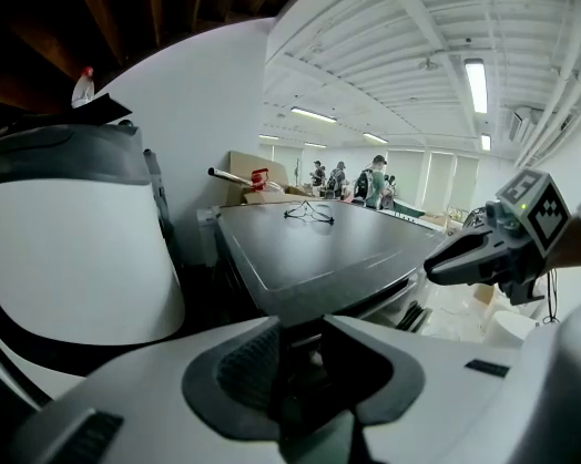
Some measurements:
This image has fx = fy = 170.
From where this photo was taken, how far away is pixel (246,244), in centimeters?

29.5 centimeters.

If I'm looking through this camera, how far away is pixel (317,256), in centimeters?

26.5 centimeters.

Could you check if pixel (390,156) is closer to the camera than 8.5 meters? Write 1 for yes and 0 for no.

1

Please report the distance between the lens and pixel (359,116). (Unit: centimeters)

365.0 centimeters.

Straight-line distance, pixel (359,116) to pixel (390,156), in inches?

114.1 inches.

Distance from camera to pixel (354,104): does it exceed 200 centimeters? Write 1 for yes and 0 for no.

1

